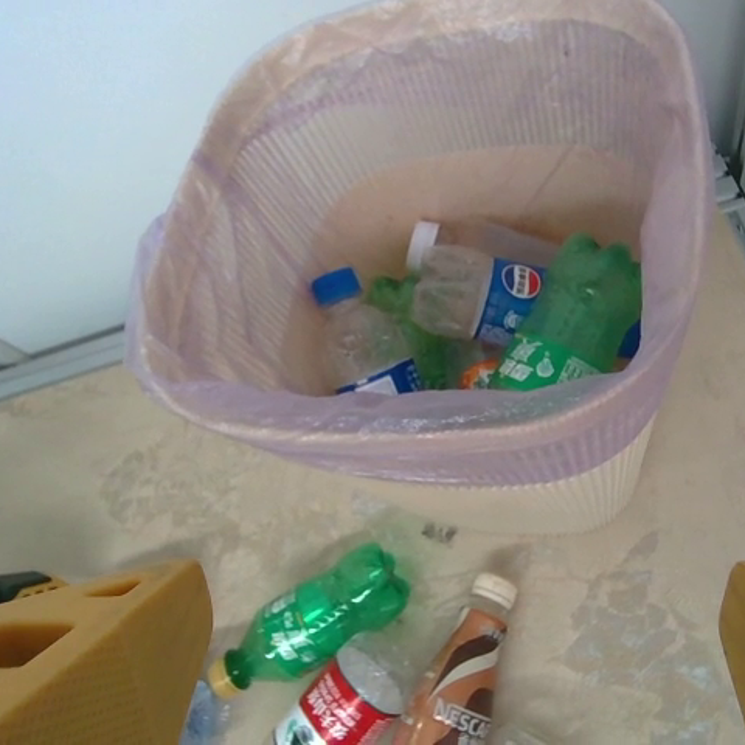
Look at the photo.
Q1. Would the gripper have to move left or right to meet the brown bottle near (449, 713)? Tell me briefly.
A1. From what I can see, left.

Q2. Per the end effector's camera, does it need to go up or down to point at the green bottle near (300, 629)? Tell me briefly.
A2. Down, in its own frame.

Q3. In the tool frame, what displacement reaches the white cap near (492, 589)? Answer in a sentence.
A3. The gripper should go 0.8 in to the right, 10.7 in down and 10.2 in forward.

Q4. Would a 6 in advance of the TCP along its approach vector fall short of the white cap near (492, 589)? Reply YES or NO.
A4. YES

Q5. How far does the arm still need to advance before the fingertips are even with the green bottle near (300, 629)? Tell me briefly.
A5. Around 9.4 in forward.

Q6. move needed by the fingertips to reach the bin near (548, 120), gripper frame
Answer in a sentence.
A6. Go 1.9 in to the right, 1.6 in up and 13.2 in forward.

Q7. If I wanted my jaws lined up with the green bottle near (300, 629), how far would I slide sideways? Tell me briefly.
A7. My estimate is 4.7 in to the left.

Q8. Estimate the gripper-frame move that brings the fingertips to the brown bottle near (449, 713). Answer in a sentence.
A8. You'd move 0.4 in to the left, 12.1 in down and 7.3 in forward.

